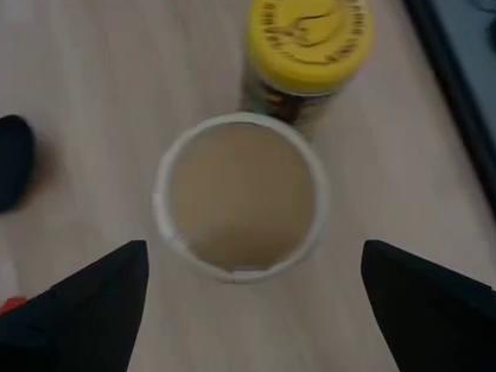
The camera is separated from the tan jar located at (242, 195) by 0.139 metres.
Centering the tool tip on the tan jar located at (242, 195) calls for a sideways translation of 0.002 metres to the left.
